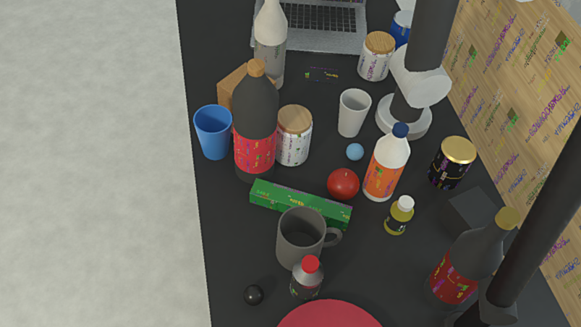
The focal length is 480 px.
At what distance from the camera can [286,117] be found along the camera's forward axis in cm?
101.2

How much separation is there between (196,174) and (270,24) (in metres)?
0.372

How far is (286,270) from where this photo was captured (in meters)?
0.950

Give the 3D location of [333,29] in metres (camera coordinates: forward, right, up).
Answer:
(1.370, 0.121, 0.381)

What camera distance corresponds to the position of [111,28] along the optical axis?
2327mm

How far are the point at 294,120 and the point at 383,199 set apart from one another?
26.1 cm

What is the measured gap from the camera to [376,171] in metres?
0.984

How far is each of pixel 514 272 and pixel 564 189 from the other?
194 millimetres

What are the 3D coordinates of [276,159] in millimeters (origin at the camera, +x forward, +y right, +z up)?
(1105, -33, 9)

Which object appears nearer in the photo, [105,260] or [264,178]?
[264,178]

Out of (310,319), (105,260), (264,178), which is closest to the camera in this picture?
(310,319)

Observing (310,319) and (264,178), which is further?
(264,178)

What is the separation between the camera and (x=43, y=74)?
6.951 feet

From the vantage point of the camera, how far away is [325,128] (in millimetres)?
1170

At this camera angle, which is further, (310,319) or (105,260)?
(105,260)

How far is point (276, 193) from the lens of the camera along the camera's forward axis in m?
1.008

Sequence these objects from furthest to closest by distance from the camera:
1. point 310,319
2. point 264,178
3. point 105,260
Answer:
point 105,260, point 264,178, point 310,319

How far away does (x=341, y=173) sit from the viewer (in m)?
1.019

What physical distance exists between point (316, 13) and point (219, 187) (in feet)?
2.132

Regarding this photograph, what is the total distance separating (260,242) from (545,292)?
57.3 centimetres

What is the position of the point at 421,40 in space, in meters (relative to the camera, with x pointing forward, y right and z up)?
(0.954, 0.258, 0.242)

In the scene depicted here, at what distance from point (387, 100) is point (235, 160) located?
41.4cm

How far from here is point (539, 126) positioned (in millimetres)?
1337
